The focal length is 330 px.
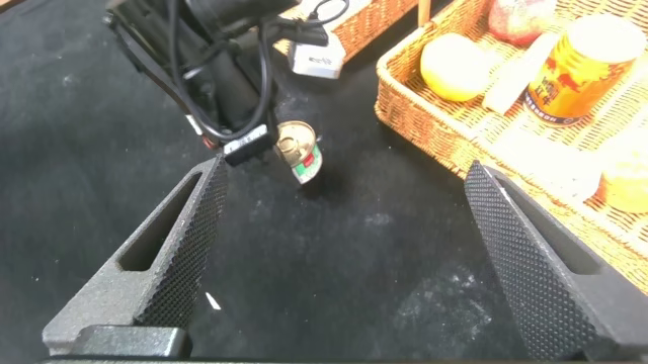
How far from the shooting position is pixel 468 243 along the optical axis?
317 millimetres

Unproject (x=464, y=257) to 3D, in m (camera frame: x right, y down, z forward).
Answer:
(0.135, 0.068, 0.311)

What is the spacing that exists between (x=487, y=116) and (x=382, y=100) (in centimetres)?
12.3

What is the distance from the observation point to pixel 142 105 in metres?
0.46

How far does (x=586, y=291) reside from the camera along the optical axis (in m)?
0.07

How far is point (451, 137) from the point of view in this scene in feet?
1.05

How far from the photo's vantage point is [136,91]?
470mm

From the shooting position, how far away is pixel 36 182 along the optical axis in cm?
41.0

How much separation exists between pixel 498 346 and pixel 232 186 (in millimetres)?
303

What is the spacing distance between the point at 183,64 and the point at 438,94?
0.921 ft

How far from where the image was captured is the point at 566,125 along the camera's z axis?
0.35 metres

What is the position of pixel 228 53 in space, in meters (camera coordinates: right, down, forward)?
(-0.069, -0.098, 0.243)

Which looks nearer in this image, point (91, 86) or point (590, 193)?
point (590, 193)

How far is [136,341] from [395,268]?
0.912 ft

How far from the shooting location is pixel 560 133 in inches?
14.06

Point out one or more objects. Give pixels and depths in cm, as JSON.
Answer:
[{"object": "can", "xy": [298, 149], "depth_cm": 32.3}]

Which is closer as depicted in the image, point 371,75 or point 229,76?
point 229,76

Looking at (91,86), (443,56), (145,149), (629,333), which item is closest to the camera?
(629,333)
